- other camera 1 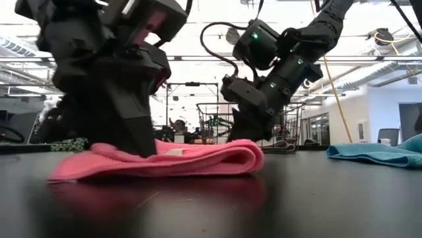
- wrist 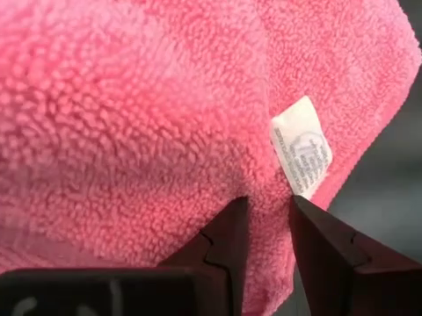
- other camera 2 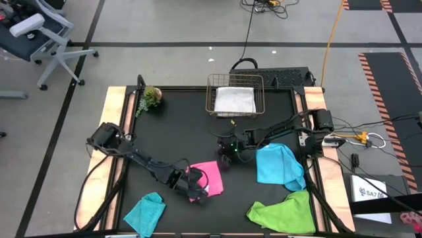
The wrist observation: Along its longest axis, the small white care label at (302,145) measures 3.5 centimetres.
